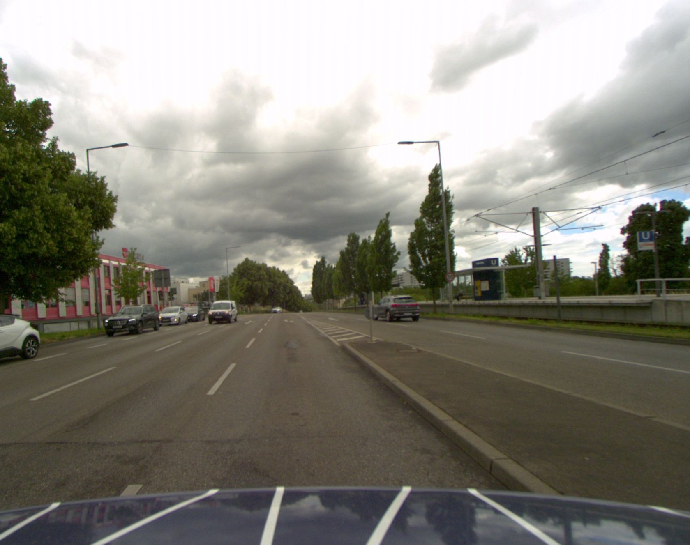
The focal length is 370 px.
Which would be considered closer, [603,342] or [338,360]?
[338,360]

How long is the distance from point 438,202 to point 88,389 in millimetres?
24888

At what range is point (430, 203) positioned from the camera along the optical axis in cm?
2774

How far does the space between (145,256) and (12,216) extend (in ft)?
138

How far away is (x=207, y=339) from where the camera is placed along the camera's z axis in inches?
608

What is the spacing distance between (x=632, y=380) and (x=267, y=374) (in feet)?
22.4

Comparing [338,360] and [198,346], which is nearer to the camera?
[338,360]

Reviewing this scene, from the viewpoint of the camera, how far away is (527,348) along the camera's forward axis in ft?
38.5

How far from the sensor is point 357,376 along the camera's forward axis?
7859 millimetres

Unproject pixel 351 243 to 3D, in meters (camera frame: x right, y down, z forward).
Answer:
(0.29, -3.57, 48.84)

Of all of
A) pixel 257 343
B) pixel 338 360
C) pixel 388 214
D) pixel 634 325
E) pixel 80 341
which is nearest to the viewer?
pixel 338 360

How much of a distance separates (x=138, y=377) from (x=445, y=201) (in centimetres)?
2152

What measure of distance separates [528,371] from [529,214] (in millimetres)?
22677

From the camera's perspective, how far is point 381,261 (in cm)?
3745

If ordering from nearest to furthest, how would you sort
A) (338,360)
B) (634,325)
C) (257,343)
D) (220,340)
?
(338,360) → (257,343) → (220,340) → (634,325)

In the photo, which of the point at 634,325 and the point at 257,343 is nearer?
the point at 257,343

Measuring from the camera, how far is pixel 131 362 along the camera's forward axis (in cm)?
970

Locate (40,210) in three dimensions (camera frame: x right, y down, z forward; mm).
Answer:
(-11982, -2487, 13072)

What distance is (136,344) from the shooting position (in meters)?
14.0

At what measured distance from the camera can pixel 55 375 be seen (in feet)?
25.9

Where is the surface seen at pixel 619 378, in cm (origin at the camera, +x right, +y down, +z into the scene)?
(490, 200, 774)

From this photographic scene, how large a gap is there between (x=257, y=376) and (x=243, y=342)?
6634 millimetres

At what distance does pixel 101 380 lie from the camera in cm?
731
